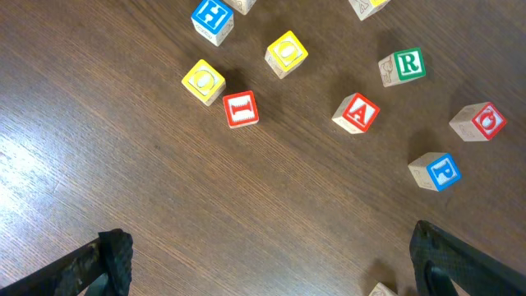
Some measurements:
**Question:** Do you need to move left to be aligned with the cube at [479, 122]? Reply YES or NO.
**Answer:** NO

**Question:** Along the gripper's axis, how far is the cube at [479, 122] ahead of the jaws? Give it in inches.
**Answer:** 7.5

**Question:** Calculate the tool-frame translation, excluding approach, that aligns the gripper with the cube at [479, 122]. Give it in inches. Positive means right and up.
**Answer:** (8.9, -1.0)

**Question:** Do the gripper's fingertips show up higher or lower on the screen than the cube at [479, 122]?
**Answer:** lower

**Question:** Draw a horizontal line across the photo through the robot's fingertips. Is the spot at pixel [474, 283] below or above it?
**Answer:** below

